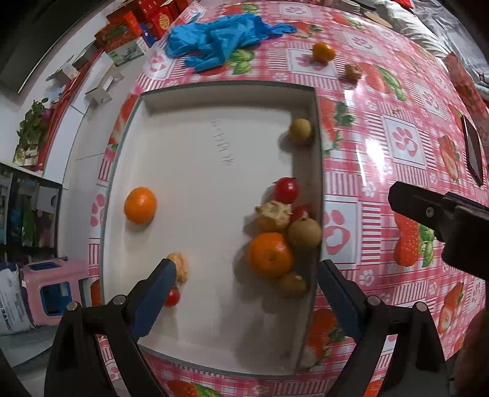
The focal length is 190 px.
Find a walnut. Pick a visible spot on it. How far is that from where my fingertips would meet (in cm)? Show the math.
Where the fingertips would meet: pixel (246, 257), depth: about 13.1 cm
Walnut: pixel (273, 215), depth: about 14.7 cm
Ahead = object depth - fingertip depth = 14.7 - 13.1 = 1.6 cm
Right of the fingertips: about 2.1 cm
Down from the fingertips: about -2.9 cm
Straight-line distance = sqrt(ahead^2 + right^2 + down^2) = sqrt(1.6^2 + 2.1^2 + (-2.9)^2) = 3.9 cm
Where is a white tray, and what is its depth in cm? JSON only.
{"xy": [214, 101], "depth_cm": 19.4}
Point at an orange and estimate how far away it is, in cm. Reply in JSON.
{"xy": [140, 205], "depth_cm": 15.7}
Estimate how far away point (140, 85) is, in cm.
19.4
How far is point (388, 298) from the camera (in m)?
0.15
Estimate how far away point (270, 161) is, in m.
0.18
